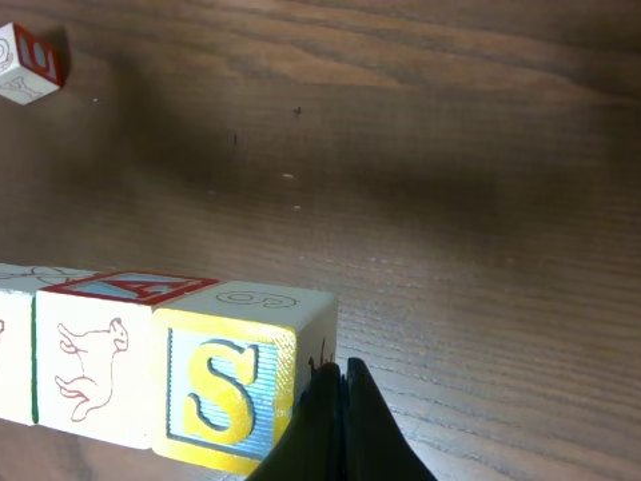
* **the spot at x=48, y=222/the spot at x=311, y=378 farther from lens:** spot at x=48, y=222
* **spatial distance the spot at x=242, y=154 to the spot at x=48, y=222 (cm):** 13.0
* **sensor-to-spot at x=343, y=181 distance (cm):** 21.8
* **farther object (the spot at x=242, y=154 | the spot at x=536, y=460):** spot at x=242, y=154
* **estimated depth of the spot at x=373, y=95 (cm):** 21.8
